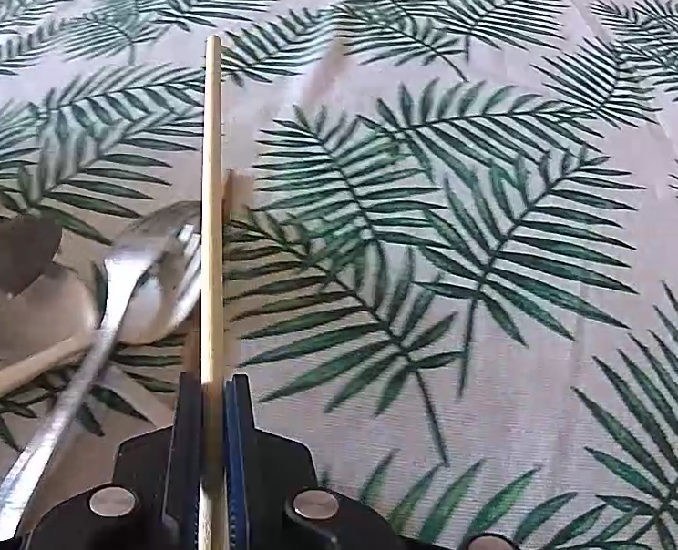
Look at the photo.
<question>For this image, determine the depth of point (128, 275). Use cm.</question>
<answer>18.4</answer>
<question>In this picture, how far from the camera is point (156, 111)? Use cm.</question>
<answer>27.9</answer>
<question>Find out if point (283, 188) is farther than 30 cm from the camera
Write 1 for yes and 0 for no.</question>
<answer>0</answer>
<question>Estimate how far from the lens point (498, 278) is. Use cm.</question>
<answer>20.3</answer>
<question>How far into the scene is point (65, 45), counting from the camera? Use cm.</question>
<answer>34.7</answer>
